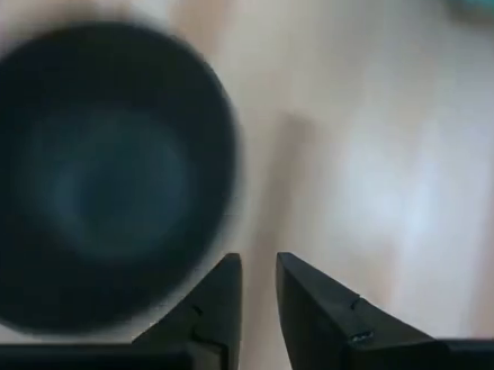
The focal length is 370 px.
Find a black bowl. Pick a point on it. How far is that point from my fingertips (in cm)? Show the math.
Where the fingertips would meet: pixel (258, 265), depth ~ 10.9 cm
Black bowl: pixel (90, 162), depth ~ 23.3 cm
Forward = object depth - fingertip depth = 23.3 - 10.9 = 12.4 cm
Right of the fingertips ~ -9.5 cm
Down from the fingertips ~ -4.4 cm
Straight-line distance = sqrt(forward**2 + right**2 + down**2) = sqrt(12.4**2 + (-9.5)**2 + (-4.4)**2) = 16.2 cm
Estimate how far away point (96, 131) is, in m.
0.230
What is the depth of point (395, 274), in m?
0.213
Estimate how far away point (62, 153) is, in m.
0.230
